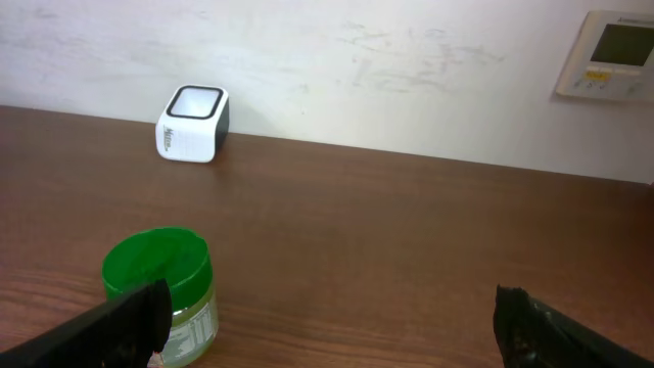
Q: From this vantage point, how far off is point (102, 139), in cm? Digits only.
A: 56.0
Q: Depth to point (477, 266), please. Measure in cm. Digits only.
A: 37.0
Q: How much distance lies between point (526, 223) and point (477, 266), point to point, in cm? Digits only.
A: 14.4
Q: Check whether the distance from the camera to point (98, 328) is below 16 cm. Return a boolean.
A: True
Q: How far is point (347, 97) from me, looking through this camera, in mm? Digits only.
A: 587
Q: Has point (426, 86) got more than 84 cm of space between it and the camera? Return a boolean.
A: False
